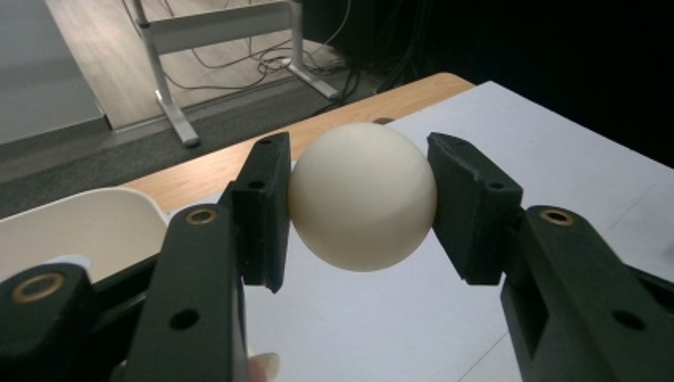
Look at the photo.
The distance separating the surface at <172, 121> and the surface at <120, 24> is roughly 1.5 m.
In this image, the depth of the surface at <172, 121> is roughly 1.6 m.
The segment joining the surface at <348, 276> and the surface at <566, 179> has a length of 0.3 m.
When the surface at <404, 89> and the surface at <258, 96> are compared by distance to the camera, the closer is the surface at <404, 89>.
